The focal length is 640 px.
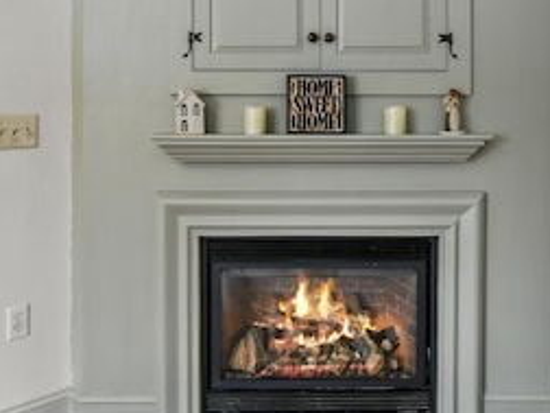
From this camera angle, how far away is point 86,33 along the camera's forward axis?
2.25m

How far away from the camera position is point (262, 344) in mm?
2517

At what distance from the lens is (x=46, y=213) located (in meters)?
2.38

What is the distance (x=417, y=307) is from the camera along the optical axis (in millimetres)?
2394

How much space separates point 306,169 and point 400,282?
56 centimetres

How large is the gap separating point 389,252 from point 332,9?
0.90 metres

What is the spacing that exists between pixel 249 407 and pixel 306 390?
0.22 meters

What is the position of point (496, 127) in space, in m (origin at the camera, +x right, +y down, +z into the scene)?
(0.80, -0.29, 2.24)

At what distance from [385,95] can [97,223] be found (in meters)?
1.13

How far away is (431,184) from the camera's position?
7.47 ft

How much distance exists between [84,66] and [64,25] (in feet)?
0.61

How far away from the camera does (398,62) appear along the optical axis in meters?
2.20

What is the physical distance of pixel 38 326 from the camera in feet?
7.99

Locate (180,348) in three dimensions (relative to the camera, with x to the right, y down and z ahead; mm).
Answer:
(-332, 489, 2403)

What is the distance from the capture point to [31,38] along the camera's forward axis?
2251 millimetres

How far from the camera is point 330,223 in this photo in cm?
231

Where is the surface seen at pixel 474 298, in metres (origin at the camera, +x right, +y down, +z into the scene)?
(0.71, 0.31, 2.31)

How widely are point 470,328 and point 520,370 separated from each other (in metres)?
0.26
